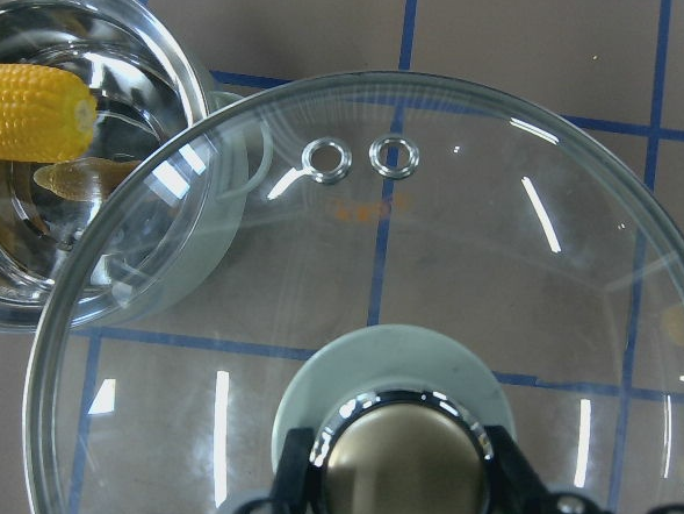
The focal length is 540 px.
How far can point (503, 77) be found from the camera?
1.579 ft

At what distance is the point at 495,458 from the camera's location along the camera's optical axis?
5.39 inches

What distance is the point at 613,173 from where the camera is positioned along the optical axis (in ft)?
0.618

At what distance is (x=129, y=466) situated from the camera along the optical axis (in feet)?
0.723

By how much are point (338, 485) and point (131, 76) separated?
1.249 feet

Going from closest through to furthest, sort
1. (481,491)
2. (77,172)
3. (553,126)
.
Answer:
(481,491) < (553,126) < (77,172)

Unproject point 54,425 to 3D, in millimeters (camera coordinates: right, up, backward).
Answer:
(-104, -61, -197)

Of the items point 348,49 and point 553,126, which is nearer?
point 553,126

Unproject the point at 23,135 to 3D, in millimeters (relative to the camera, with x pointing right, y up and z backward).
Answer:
(-179, 68, -307)

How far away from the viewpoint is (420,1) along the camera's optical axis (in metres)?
0.482

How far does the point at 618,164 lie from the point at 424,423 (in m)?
0.121

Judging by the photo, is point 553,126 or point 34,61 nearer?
point 553,126

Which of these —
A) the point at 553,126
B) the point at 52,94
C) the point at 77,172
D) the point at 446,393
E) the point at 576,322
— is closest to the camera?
the point at 446,393

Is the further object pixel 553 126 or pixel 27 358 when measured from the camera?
pixel 27 358

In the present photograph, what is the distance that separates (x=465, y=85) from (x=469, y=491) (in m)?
0.135

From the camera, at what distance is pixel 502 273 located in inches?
18.01

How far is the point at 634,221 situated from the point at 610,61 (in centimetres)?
36.1

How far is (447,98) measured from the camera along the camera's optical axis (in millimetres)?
196

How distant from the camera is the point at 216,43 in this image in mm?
483

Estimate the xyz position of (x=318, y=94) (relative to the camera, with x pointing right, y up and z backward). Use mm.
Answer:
(-9, 60, -198)

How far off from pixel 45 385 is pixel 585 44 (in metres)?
0.496

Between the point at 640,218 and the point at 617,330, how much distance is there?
26.7cm

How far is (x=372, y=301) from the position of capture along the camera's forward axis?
37.9cm
